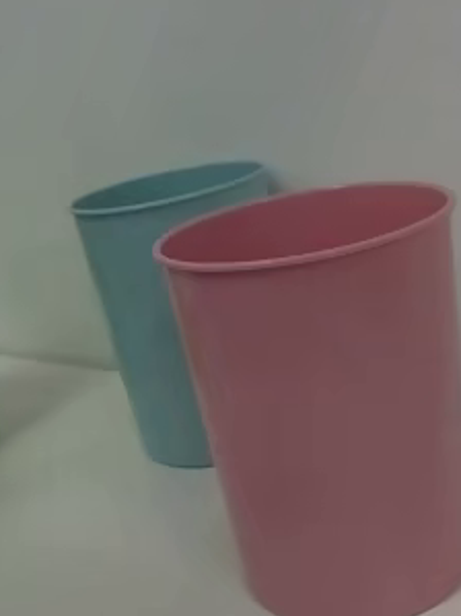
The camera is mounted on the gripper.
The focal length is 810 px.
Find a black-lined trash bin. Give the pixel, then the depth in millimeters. Not visible.
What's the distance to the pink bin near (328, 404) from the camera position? 383 mm.
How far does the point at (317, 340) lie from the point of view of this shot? 371 mm.
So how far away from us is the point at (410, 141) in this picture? 566 mm.
